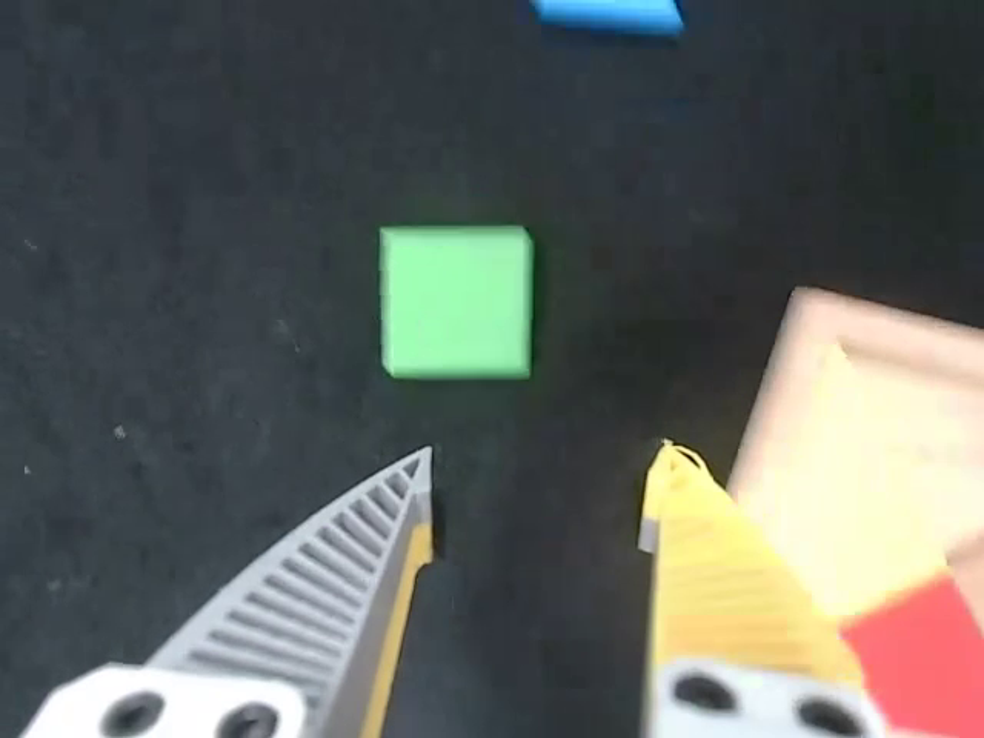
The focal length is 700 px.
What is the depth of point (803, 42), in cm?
16.9
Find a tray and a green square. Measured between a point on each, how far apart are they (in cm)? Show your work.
Tray: at (777, 385), depth ≈ 17.8 cm
Green square: at (457, 302), depth ≈ 16.9 cm
Gap in the image plane ≈ 8.4 cm
Depth gap = 17.8 - 16.9 = 0.9 cm
Straight-line distance = √(gap in the image plane² + depth gap²) = √(8.4² + 0.9²) = 8.4 cm
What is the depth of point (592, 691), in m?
0.20
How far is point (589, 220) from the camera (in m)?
0.18
